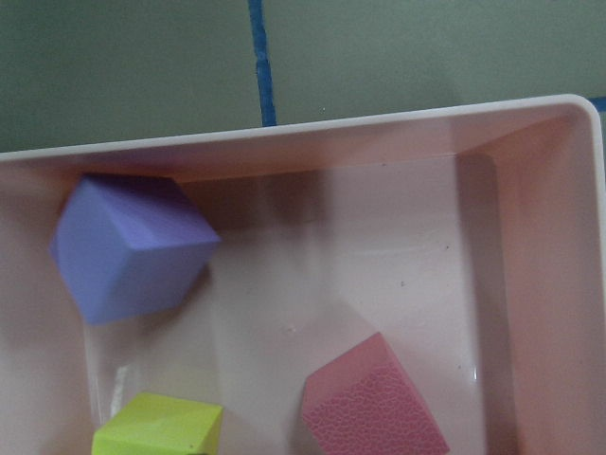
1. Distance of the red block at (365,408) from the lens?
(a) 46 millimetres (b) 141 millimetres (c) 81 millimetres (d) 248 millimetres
(d) 248 millimetres
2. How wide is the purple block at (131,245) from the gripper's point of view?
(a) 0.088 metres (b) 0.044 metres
(a) 0.088 metres
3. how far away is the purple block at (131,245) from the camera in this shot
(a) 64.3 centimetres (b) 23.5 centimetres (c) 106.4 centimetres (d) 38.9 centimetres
(b) 23.5 centimetres
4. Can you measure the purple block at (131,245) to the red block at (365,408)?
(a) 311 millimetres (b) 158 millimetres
(b) 158 millimetres
